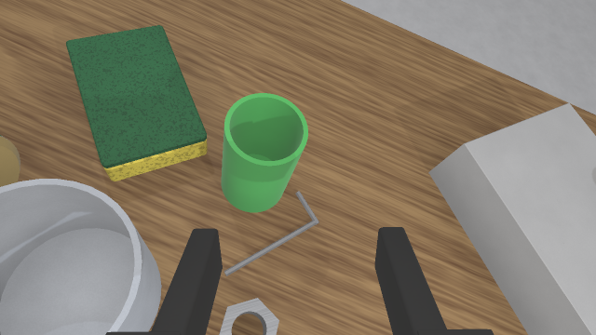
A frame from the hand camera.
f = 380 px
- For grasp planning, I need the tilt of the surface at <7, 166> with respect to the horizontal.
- 90°
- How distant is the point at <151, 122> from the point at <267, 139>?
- 3 inches
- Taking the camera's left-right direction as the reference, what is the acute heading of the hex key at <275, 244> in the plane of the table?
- 33°
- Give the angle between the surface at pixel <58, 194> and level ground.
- 90°
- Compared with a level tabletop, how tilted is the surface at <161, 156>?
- 89°
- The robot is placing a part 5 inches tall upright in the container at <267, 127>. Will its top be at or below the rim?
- No
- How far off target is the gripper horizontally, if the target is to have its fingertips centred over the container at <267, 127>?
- 3 inches
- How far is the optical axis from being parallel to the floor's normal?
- 28°
